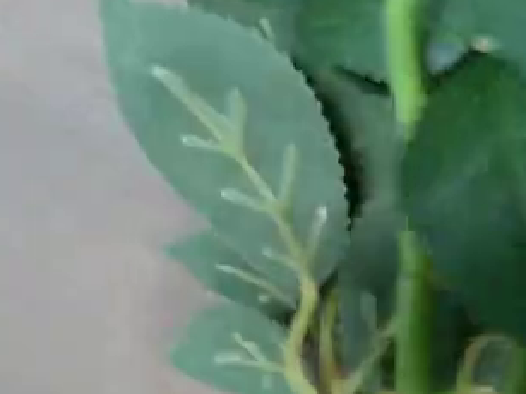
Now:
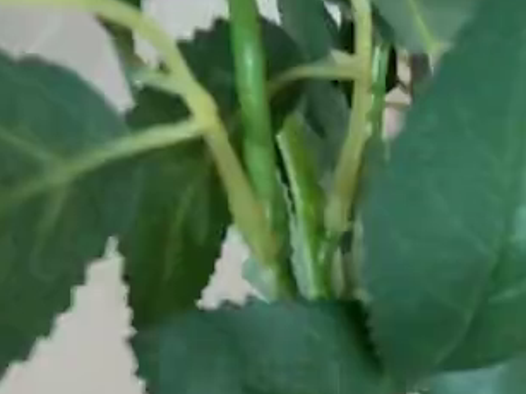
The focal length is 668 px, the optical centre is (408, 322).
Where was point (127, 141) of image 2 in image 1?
moved
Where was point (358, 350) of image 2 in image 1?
moved
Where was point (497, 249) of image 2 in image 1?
moved
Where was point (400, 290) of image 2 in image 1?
moved
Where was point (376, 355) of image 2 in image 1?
moved
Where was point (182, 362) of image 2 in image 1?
moved
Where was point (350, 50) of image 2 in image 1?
moved
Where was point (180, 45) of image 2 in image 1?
moved
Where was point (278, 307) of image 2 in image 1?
moved
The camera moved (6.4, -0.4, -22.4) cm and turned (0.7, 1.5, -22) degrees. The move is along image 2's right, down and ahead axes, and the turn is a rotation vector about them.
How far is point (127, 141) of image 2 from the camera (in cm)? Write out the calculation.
Match in image 1: it moved, so can't triangulate
Estimated depth ≈ 7.6 cm
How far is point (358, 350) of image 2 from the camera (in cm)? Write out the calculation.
Match in image 1: it moved, so can't triangulate
Estimated depth ≈ 8.3 cm
